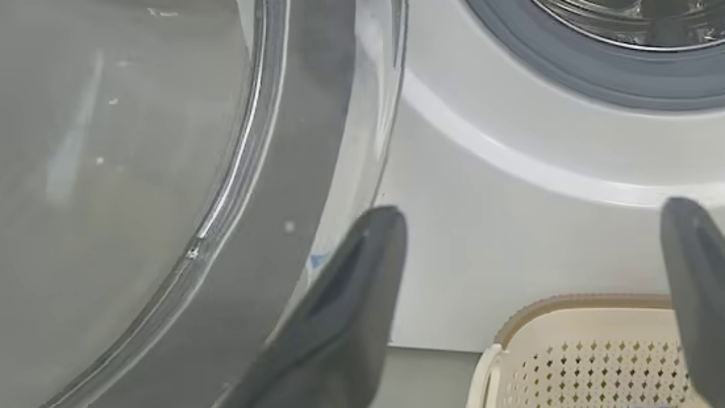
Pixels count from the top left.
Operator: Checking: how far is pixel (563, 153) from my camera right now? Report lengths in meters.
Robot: 0.461 m, roughly.
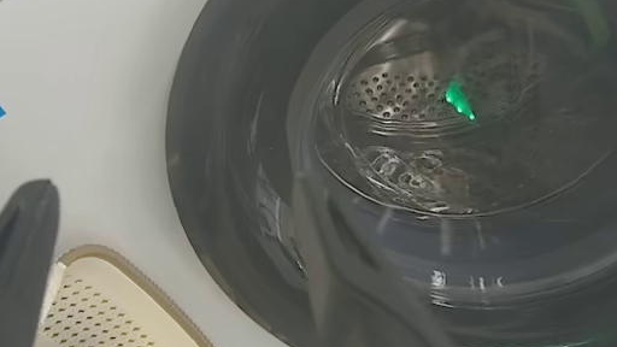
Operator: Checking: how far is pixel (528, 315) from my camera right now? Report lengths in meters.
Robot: 0.557 m, roughly.
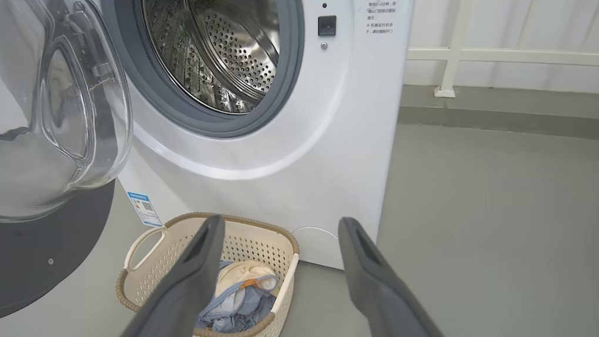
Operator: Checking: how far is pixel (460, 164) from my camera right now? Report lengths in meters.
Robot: 0.860 m, roughly.
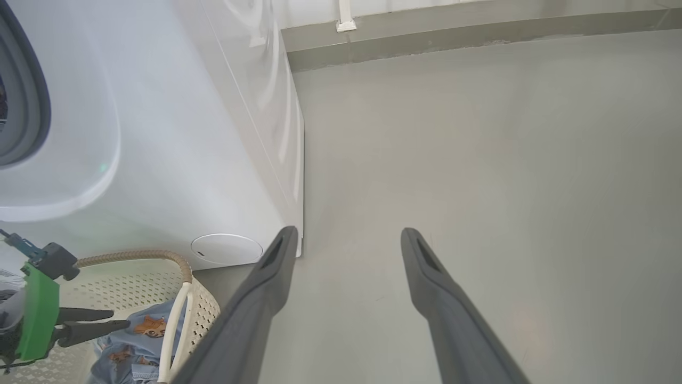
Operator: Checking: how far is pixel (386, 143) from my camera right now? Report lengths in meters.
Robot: 0.623 m, roughly.
